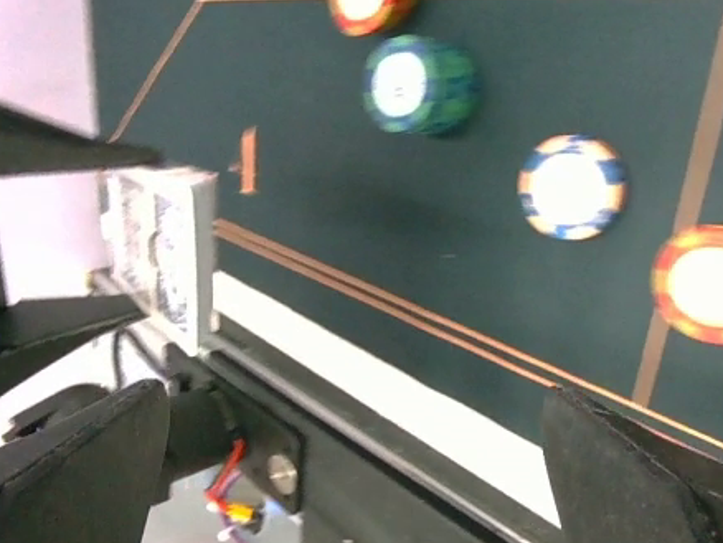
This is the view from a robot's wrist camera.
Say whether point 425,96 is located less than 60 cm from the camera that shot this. yes
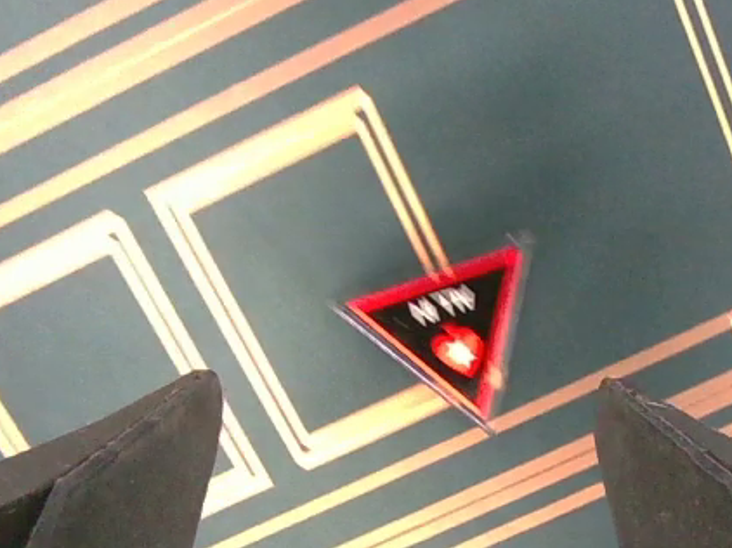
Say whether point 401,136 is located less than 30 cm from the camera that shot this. yes
